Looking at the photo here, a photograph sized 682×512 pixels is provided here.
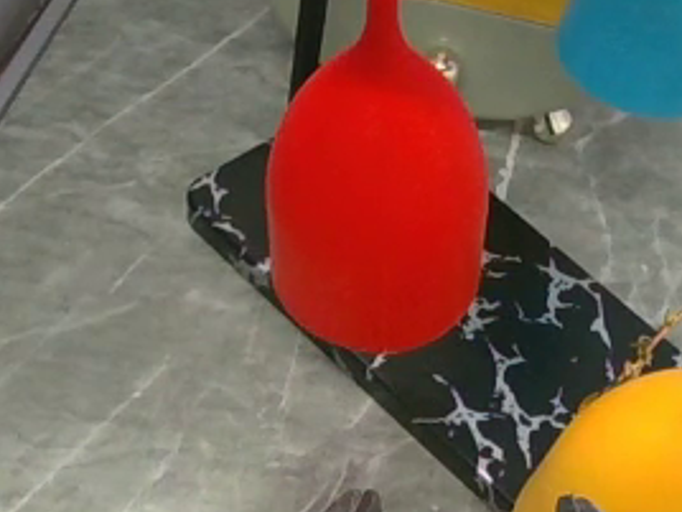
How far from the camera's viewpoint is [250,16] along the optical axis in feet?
2.18

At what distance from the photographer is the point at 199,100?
61.3 centimetres

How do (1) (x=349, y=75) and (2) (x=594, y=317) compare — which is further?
(2) (x=594, y=317)

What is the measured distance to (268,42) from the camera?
25.69 inches

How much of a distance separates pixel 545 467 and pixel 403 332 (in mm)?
77

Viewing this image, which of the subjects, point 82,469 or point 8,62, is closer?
point 82,469

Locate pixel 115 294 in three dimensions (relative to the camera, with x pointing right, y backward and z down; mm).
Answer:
(-111, -520, 21)

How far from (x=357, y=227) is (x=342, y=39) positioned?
0.28 m

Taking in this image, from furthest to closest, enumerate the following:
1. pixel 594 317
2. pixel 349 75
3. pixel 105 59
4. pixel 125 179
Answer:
pixel 105 59
pixel 125 179
pixel 594 317
pixel 349 75

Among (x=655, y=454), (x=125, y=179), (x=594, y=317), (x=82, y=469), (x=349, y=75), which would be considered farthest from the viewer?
(x=125, y=179)

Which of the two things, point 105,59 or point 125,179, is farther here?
point 105,59

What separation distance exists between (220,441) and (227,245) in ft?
0.35

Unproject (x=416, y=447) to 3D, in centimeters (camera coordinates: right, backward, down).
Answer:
(3.7, -48.2, 9.4)

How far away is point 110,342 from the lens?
1.645 ft

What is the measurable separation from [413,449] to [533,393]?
0.217ft

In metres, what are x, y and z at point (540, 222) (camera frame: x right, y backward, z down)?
(0.118, -0.586, -0.019)

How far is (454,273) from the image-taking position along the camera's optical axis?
0.35 m

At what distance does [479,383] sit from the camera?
1.598 feet

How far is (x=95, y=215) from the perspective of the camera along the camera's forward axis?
1.804 ft

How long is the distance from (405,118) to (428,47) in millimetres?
272

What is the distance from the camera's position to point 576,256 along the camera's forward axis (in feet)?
1.88

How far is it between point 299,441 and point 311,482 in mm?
22

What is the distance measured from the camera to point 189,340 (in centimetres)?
50.8
